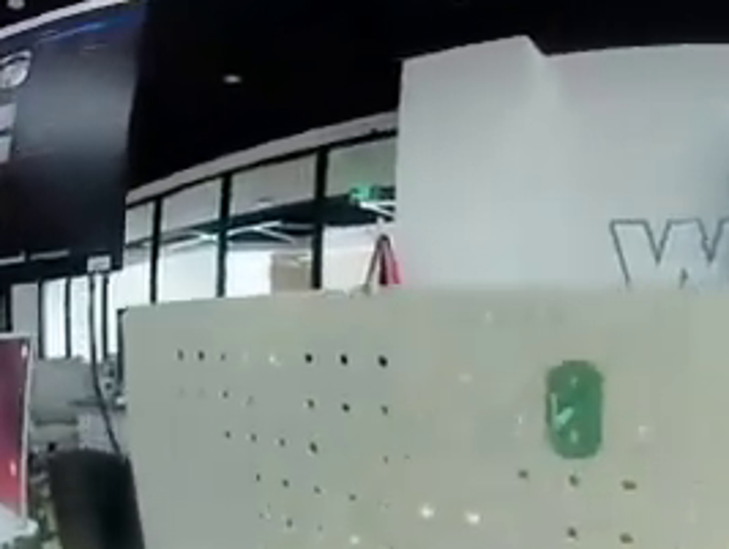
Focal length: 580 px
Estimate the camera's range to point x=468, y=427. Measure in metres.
0.267 m
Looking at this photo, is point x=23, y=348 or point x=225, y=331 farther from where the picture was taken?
point x=23, y=348
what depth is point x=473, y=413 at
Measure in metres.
0.266 m
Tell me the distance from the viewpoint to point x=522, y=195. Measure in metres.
2.746 m
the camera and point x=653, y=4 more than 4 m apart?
no
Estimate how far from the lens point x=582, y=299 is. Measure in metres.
0.239 m
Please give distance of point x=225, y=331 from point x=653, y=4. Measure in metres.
2.733 m
